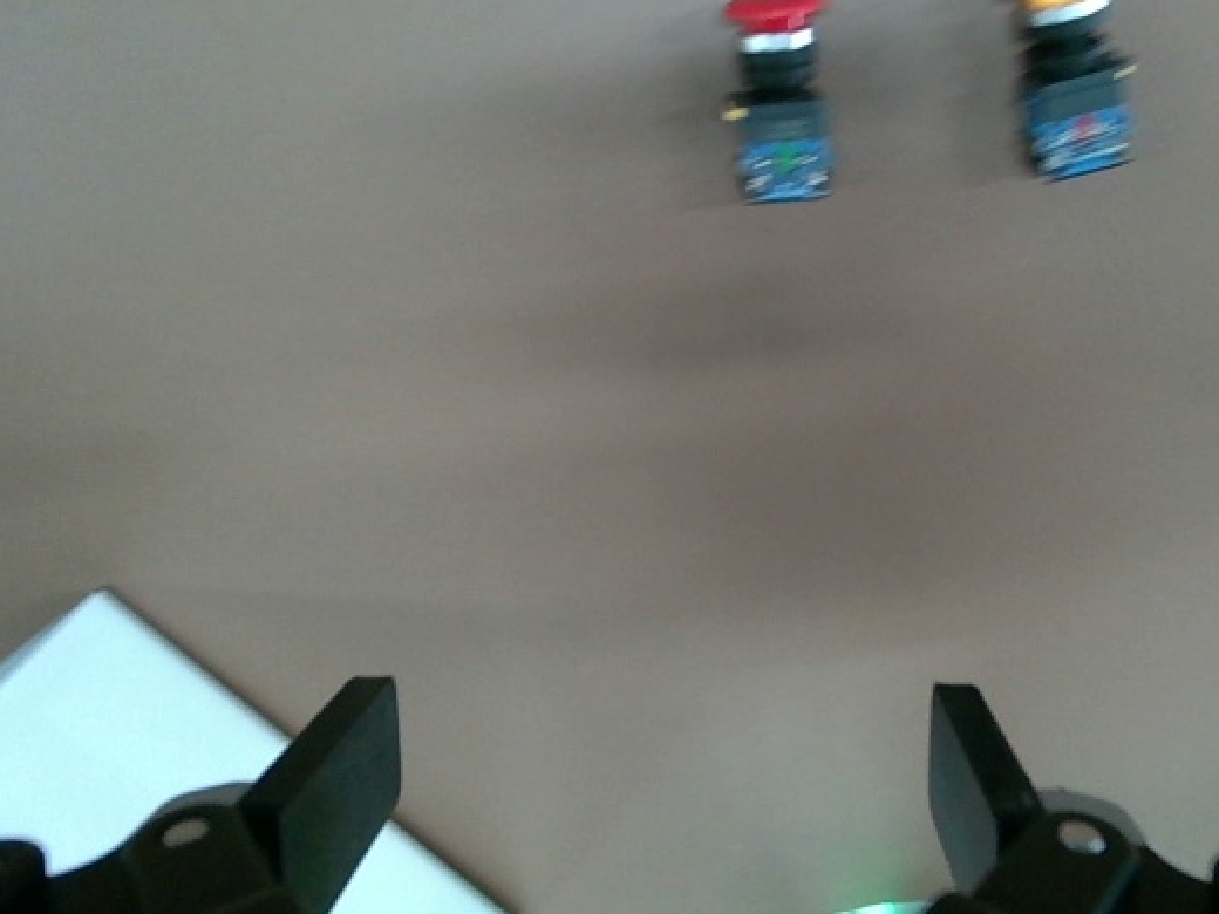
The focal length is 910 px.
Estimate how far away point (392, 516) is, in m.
0.467
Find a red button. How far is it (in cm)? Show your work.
Pixel: (781, 10)
Edge pixels: (725, 15), (825, 8)
Apparent span = √((825 − 725)² + (15 − 8)²) = 100 px
Real span ≈ 3.8 cm
Distance from the camera = focal length × real span / apparent span = 910 × 3.8 / 100 = 34.6 cm
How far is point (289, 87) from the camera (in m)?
0.377
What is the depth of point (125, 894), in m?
0.100
